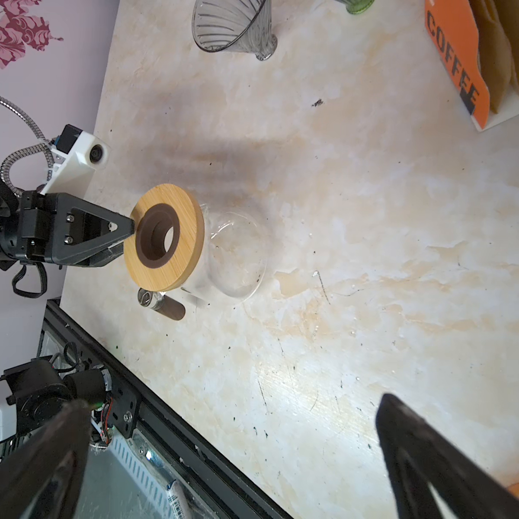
The horizontal offset in the image from the tool tip to the orange pack lettered COFFEE near 450,20 is 162 millimetres right.
The remaining forward travel before the fingers are even with the orange pack lettered COFFEE near 450,20 is 195 millimetres.
